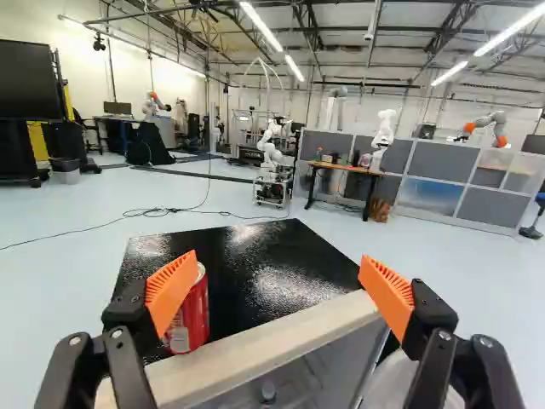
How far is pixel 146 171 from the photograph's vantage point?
13.877ft

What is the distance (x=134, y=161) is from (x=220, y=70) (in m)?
4.907

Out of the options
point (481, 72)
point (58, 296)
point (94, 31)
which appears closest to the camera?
point (58, 296)

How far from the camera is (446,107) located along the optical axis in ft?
20.348

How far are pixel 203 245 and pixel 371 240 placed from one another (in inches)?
92.27

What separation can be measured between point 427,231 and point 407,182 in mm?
833

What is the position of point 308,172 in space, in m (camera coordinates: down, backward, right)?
(-0.742, -3.628, 0.485)

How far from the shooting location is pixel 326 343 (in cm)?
30.8

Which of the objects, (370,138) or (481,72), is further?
(481,72)

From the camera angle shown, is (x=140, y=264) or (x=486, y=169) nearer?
(x=140, y=264)

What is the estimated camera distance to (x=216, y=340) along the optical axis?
28.2 centimetres

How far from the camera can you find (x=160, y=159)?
192.13 inches

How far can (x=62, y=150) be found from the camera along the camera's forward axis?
299.0cm

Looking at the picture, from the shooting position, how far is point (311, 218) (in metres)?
2.908

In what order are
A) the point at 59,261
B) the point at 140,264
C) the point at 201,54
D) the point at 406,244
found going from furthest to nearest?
the point at 201,54
the point at 406,244
the point at 59,261
the point at 140,264

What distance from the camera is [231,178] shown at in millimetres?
4523

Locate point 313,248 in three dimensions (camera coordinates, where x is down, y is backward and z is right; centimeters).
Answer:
(8.8, -52.8, 8.4)

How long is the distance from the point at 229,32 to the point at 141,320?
8.106 meters

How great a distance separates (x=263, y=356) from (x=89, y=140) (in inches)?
290.54

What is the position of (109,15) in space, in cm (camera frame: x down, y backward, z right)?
(-487.3, -470.3, -421.8)

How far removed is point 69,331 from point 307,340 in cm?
137.1

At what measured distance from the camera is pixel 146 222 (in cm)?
218.2
